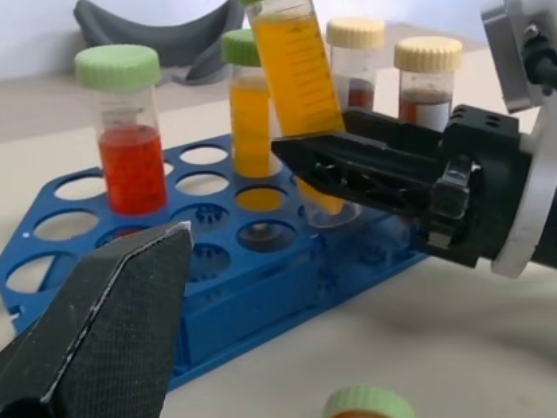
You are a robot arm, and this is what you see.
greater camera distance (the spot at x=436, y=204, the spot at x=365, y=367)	The spot at x=365, y=367.
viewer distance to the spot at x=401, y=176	206 millimeters.
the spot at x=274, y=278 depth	237 millimeters.
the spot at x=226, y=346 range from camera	238 millimeters.
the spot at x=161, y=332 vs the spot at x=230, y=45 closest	The spot at x=161, y=332.
